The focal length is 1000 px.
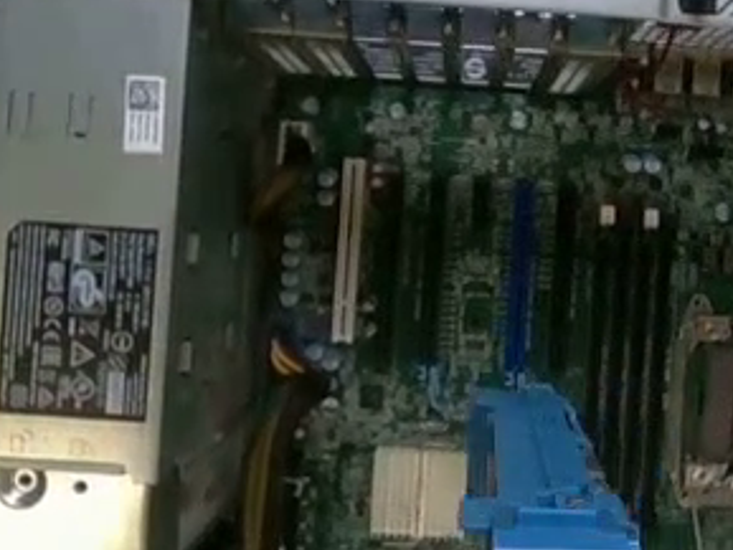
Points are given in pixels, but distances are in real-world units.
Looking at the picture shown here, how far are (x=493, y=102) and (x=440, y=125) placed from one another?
0.028m

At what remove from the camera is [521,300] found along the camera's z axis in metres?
0.472

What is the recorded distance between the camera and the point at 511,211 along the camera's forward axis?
47.7 cm

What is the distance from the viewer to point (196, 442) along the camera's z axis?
15.35 inches

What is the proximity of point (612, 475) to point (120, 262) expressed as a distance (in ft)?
0.854

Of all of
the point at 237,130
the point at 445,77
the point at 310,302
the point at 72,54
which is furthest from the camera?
the point at 310,302

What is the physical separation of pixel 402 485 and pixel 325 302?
0.094 m

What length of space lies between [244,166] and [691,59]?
21.2 cm

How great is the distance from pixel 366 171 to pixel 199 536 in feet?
0.587

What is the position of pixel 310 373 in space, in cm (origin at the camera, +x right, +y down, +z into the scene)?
(-2.2, 4.1, 42.5)

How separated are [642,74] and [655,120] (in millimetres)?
24

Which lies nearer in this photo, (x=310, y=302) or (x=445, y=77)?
(x=445, y=77)

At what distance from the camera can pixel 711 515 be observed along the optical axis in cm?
47.5

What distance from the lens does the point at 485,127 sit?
18.76 inches

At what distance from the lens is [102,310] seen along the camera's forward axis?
344 mm

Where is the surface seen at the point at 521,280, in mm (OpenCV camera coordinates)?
(74, 2, 473)

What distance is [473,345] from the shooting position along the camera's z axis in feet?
1.581

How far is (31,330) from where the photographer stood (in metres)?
0.347

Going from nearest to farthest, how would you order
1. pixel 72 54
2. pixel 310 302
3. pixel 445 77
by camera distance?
pixel 72 54, pixel 445 77, pixel 310 302

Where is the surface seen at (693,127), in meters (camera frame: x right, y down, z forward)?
(0.158, -0.071, 0.466)

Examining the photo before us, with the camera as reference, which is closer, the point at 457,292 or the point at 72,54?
the point at 72,54

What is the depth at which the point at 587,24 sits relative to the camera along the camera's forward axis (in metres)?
0.351
